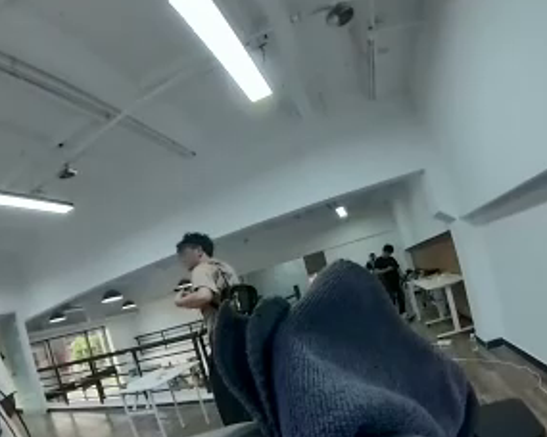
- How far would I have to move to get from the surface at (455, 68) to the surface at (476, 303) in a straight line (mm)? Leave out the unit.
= 2427
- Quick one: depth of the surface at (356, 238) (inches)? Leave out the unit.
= 196.4
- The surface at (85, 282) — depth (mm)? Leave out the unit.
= 4386
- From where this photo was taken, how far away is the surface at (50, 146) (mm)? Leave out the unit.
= 3132
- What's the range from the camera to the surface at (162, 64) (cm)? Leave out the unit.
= 248.5
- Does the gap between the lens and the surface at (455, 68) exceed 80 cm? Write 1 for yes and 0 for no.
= 1
